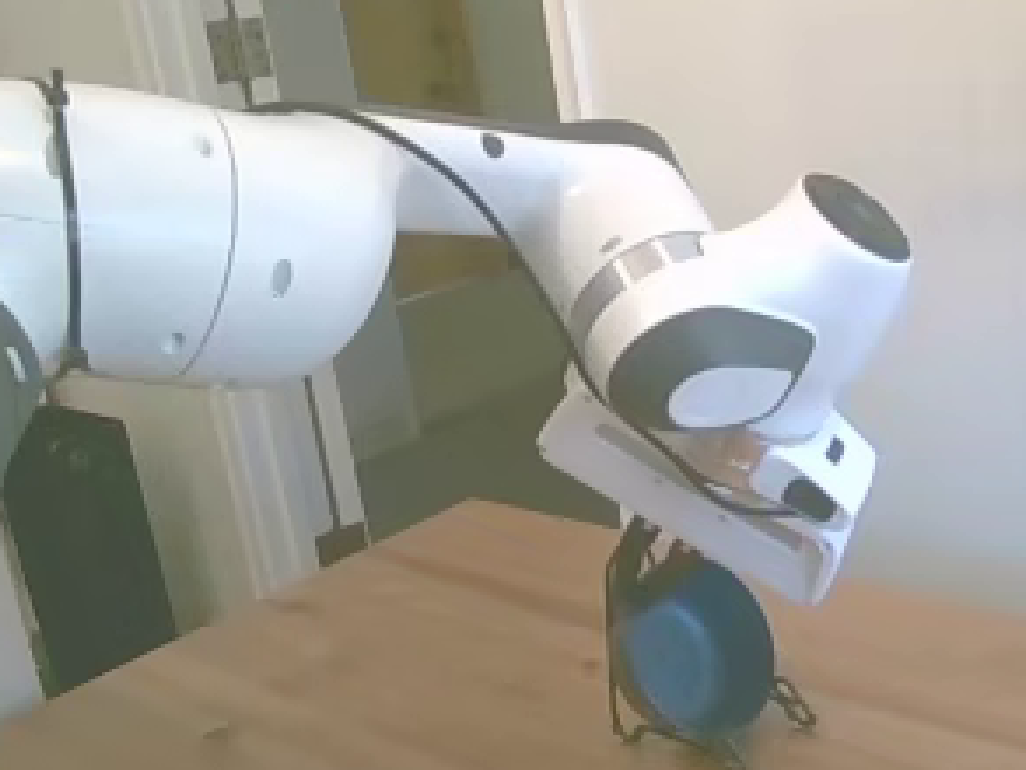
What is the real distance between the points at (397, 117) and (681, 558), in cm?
35.4
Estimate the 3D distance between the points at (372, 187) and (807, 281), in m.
0.234
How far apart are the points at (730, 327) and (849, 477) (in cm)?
17.4
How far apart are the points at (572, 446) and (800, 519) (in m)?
0.147
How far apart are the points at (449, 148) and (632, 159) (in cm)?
10.7
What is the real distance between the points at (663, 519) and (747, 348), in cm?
21.0
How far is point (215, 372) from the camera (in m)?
0.514
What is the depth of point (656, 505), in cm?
83.8
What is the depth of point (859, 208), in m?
0.711
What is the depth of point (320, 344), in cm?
52.8
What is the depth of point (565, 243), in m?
0.698
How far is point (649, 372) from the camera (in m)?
0.657
